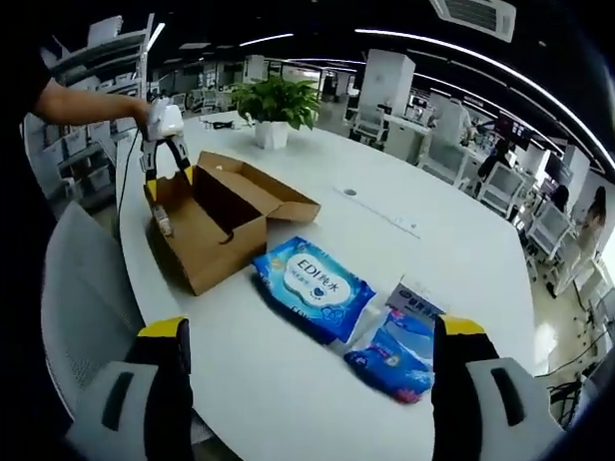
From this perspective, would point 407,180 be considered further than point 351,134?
No

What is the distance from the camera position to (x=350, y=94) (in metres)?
5.143

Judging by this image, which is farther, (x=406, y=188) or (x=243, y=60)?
(x=243, y=60)

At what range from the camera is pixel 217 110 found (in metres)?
4.975

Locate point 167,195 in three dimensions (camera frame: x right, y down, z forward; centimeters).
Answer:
(-35.0, -8.7, 43.6)

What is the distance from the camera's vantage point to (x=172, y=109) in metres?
0.279

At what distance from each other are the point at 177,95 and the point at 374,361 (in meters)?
6.082

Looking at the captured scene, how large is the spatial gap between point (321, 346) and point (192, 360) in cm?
18.6

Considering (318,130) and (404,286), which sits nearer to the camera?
(404,286)

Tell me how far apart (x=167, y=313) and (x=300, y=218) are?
30.4cm

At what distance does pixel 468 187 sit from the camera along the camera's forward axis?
1.886 metres

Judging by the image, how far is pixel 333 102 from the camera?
537.1 cm

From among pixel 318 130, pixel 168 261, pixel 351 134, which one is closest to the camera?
pixel 168 261

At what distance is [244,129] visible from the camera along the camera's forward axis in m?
1.112

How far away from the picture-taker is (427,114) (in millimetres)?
4013

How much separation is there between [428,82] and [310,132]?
20.118 feet

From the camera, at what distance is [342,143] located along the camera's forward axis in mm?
1053

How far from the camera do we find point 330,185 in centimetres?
64.3

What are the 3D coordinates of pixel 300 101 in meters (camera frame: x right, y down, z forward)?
(-0.032, -0.515, 0.727)

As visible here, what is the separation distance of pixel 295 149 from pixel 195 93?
6.185 m

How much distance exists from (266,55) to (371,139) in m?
5.163

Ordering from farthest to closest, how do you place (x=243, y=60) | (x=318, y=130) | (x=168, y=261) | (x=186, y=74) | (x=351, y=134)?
(x=243, y=60) → (x=186, y=74) → (x=351, y=134) → (x=318, y=130) → (x=168, y=261)

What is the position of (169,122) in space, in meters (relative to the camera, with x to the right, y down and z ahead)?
(-0.248, -0.192, 0.280)
